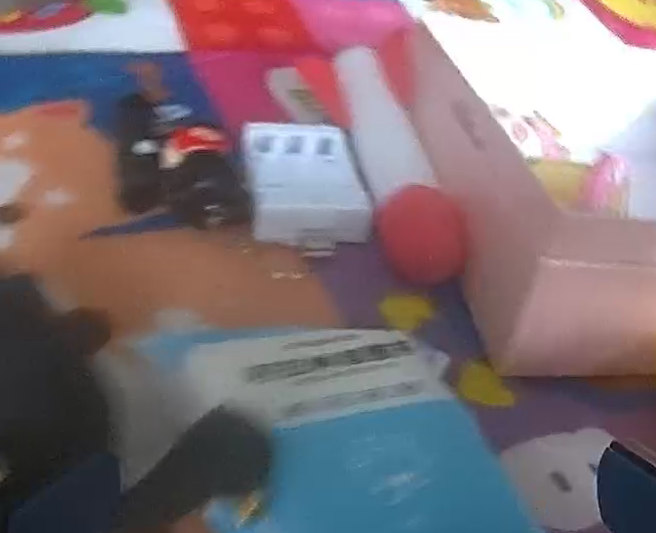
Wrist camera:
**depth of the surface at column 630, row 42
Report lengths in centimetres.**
62.2 cm.

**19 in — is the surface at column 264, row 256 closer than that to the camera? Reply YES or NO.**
YES.

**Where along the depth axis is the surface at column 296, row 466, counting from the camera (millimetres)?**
166 mm.

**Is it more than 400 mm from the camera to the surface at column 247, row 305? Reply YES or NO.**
NO.

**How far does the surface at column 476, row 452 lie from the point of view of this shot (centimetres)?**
17.9 cm.

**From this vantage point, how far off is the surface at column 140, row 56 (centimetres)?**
44.3 cm.

